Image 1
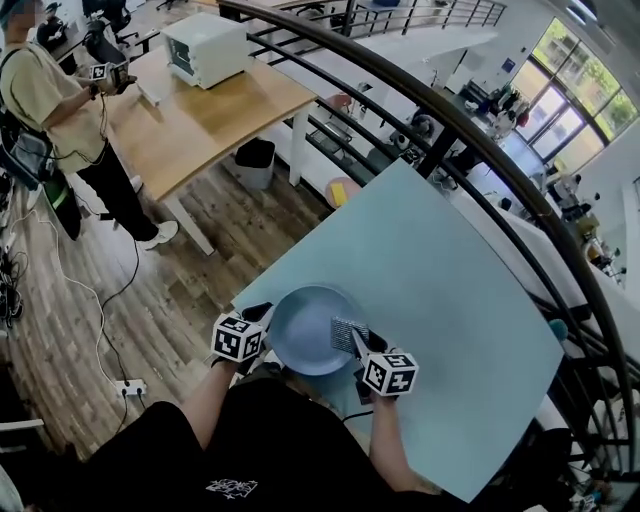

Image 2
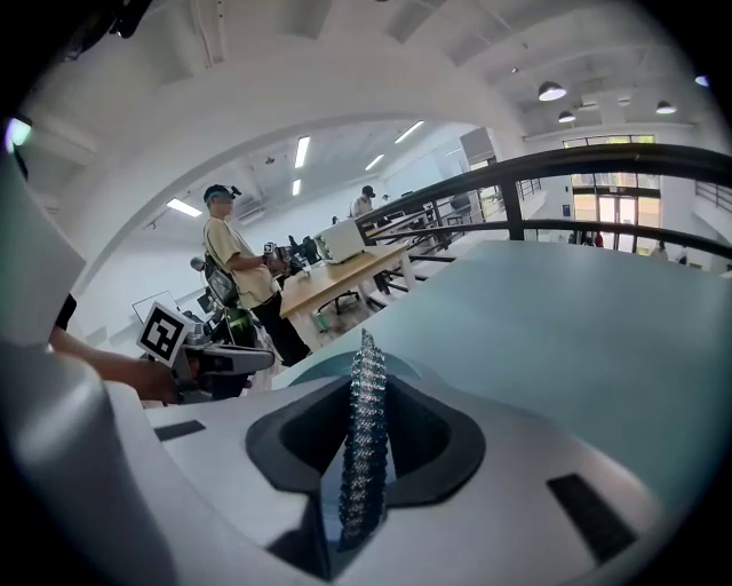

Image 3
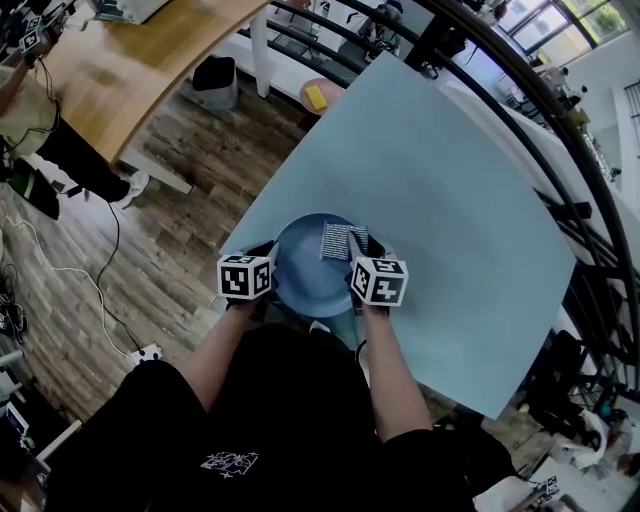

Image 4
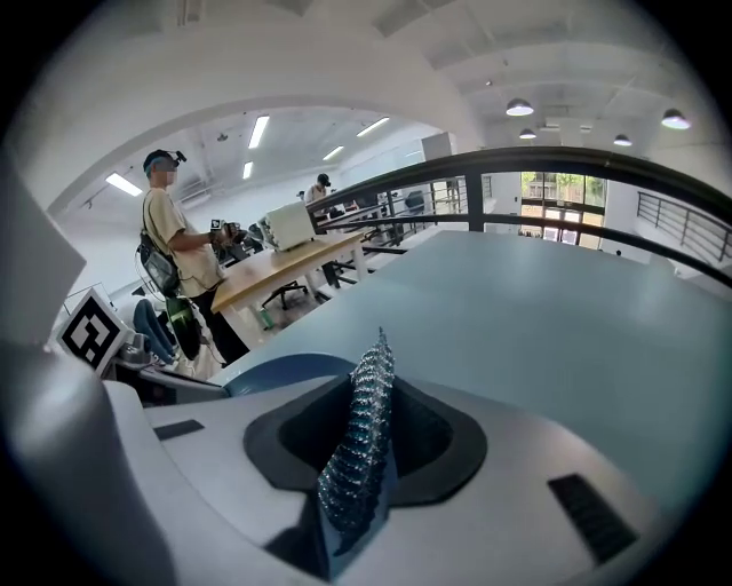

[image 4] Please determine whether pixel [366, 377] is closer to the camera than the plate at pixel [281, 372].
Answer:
yes
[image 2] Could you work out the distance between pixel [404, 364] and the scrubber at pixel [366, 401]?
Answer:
15.4cm
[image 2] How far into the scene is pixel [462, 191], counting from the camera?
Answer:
63.8cm
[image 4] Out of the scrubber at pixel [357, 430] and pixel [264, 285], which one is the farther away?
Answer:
pixel [264, 285]
